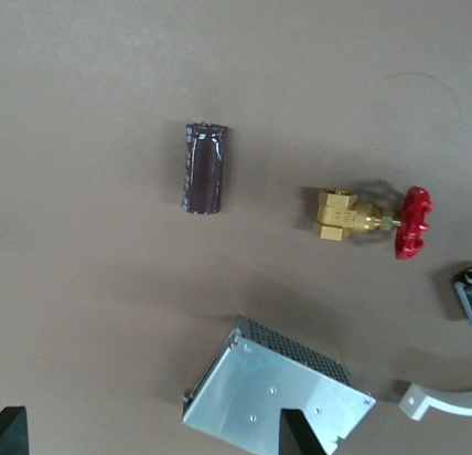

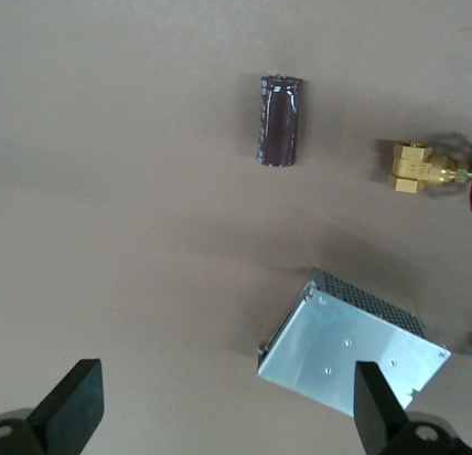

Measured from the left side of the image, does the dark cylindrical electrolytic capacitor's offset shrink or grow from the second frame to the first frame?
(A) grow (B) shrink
B

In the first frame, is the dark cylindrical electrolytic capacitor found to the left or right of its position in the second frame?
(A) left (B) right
A

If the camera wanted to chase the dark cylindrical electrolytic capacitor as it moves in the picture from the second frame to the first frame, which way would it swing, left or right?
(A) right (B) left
B

